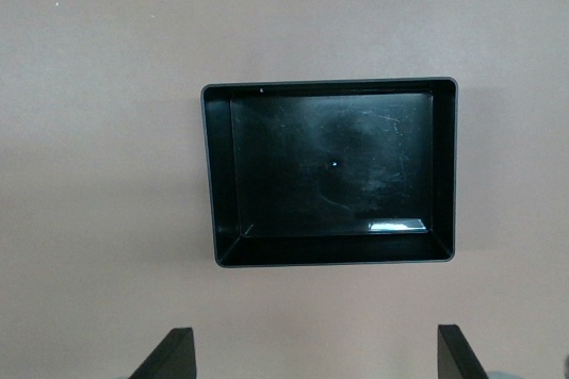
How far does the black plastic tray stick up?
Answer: The black plastic tray stands 82 millimetres high.
